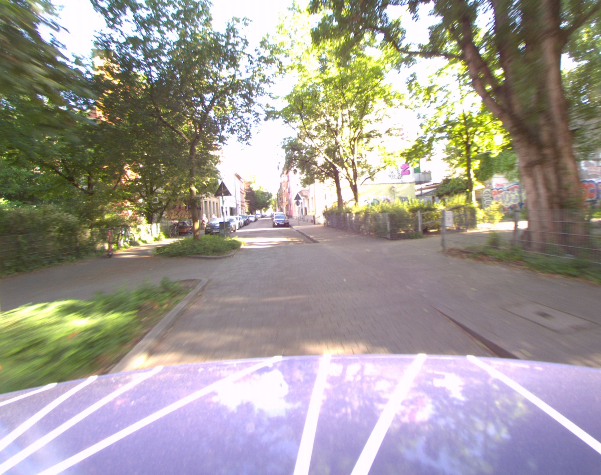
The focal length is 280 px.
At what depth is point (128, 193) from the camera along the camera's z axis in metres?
19.0

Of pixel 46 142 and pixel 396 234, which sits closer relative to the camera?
pixel 46 142

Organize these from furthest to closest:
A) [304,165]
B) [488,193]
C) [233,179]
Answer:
1. [233,179]
2. [304,165]
3. [488,193]

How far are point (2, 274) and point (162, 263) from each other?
3863 millimetres

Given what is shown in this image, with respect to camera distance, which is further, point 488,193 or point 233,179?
point 233,179

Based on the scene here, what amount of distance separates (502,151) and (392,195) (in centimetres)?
2400

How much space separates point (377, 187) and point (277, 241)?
16.7 m

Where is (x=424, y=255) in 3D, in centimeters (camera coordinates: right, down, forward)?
(392, 54, 847)

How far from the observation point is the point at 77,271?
33.8 ft

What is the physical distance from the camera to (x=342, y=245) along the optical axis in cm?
1227

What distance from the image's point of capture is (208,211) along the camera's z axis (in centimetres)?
3427

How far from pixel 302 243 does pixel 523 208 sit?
1052cm

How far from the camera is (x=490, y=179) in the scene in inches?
736

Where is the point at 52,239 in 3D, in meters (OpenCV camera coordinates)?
(-8.56, 0.01, 10.80)

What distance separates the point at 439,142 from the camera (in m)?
12.8

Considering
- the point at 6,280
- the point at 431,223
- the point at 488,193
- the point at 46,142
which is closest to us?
the point at 46,142

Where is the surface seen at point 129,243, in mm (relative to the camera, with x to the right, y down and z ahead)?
(-8953, 254, 16076)

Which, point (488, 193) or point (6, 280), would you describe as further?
point (488, 193)

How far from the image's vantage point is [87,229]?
1253 centimetres

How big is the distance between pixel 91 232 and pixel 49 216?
1906 millimetres

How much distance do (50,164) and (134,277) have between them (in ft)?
30.3

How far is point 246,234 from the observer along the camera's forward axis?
78.4 feet

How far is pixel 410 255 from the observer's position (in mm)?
8517
